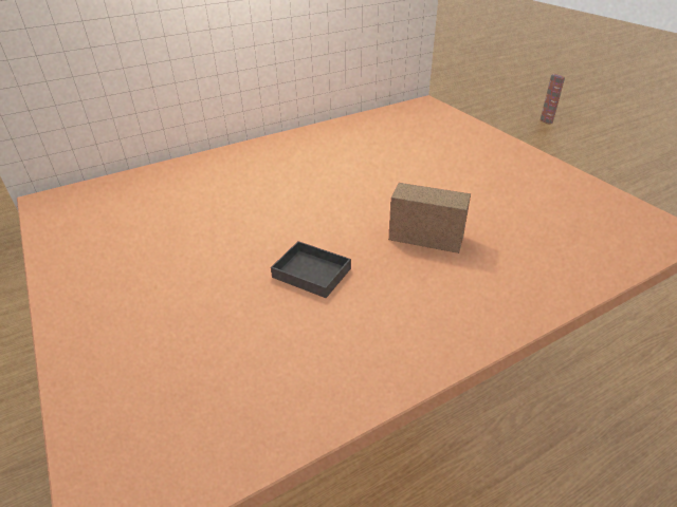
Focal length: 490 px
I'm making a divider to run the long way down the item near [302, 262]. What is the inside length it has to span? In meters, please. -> 0.092
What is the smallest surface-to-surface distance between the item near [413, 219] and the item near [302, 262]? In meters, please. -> 0.097
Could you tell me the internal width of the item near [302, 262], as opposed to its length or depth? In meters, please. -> 0.071
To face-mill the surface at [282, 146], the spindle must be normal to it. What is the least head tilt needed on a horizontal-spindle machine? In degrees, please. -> 90
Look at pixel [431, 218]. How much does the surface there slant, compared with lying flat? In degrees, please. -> 90
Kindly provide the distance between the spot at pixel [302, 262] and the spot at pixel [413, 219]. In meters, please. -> 0.189
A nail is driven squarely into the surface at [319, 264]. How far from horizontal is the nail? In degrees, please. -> 88
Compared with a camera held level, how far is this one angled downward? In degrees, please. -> 38
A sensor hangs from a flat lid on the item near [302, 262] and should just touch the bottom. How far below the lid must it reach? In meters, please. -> 0.018
